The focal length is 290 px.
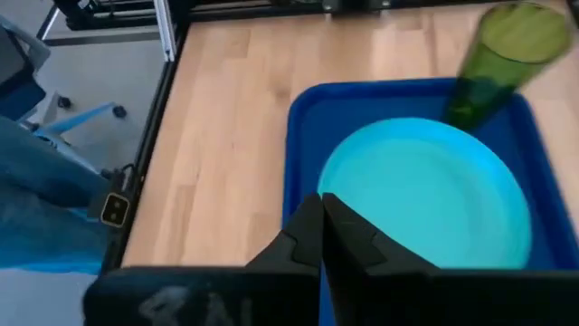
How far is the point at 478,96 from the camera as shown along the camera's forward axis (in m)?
0.38

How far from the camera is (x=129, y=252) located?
1.423 feet

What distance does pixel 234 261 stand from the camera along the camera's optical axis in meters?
0.41

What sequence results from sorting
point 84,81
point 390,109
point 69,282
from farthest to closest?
point 84,81, point 69,282, point 390,109

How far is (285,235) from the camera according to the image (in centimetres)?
7.3

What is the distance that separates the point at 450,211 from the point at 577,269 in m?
0.14

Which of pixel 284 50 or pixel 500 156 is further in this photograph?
pixel 284 50

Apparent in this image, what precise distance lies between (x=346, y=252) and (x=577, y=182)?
488mm

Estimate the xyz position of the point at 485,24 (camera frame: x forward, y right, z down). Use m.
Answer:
(0.337, 0.229, -0.162)

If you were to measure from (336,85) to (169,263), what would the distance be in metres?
0.38

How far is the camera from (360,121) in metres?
0.47

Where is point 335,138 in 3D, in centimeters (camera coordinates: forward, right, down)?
(46.8, 7.4, -4.1)

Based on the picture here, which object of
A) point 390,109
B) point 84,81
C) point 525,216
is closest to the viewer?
point 525,216

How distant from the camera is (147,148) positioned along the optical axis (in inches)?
20.12

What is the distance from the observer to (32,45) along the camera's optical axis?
1400 mm

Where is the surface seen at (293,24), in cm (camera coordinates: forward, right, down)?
(59.5, 0.9, -28.4)

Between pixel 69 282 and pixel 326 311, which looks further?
pixel 69 282

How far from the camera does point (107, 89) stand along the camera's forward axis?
5.615 ft

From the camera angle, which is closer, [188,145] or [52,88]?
[188,145]

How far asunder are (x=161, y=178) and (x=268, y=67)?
0.28 meters

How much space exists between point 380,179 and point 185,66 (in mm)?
439

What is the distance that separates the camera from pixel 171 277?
0.03 m

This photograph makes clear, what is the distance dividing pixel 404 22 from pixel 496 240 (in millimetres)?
418
